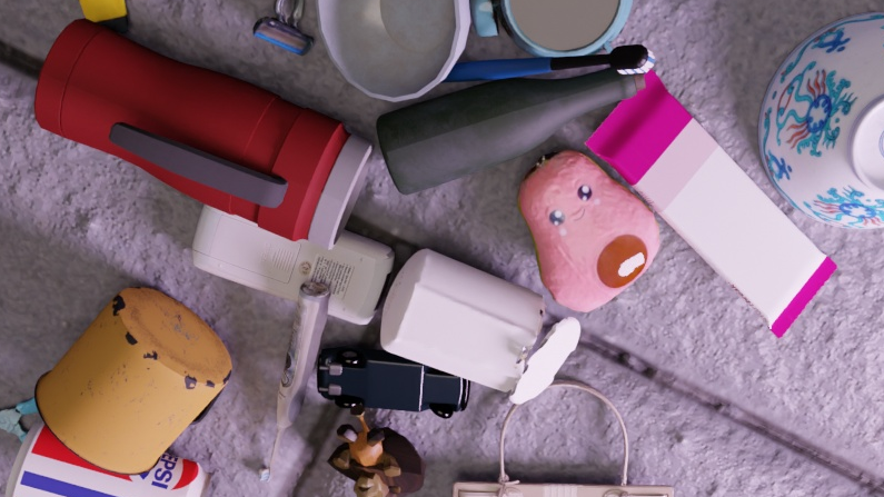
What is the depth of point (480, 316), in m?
0.664
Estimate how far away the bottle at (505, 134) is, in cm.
66.5
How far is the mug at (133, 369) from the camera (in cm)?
72.4
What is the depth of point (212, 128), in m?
0.607
